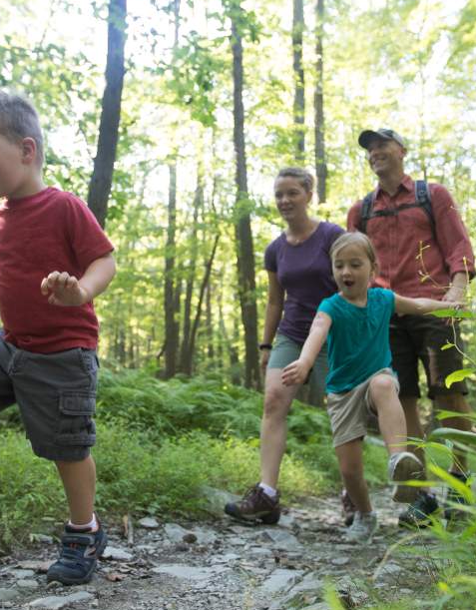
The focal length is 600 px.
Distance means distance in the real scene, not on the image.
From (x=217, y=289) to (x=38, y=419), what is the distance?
2672 centimetres

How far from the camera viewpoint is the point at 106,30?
25.5ft

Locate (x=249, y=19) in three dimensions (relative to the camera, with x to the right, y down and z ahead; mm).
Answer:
(153, -3652, 7514)

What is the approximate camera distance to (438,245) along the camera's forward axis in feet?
13.4

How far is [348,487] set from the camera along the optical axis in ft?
12.5

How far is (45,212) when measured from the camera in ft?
9.45

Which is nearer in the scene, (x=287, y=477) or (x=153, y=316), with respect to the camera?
(x=287, y=477)

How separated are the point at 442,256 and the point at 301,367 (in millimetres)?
1587

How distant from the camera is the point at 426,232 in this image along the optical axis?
4107 mm

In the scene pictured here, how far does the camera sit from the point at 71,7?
702cm

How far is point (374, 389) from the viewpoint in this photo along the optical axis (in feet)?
11.6

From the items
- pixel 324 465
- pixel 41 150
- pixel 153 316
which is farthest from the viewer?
pixel 153 316

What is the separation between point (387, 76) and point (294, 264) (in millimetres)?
14385

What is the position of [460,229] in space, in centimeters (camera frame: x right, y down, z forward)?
(146, -50, 395)

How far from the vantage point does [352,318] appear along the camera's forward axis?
3.62m

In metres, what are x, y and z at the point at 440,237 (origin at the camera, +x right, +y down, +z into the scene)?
(1.36, -0.46, 4.05)

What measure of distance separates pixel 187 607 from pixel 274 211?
10.7 meters

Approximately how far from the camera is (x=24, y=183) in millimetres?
2922

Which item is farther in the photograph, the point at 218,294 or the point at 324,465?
the point at 218,294

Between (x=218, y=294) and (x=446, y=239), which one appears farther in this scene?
(x=218, y=294)

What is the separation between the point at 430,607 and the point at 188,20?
7.34m

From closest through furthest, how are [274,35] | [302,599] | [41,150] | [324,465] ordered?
[302,599] < [41,150] < [324,465] < [274,35]

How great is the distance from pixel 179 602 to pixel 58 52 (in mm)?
7282
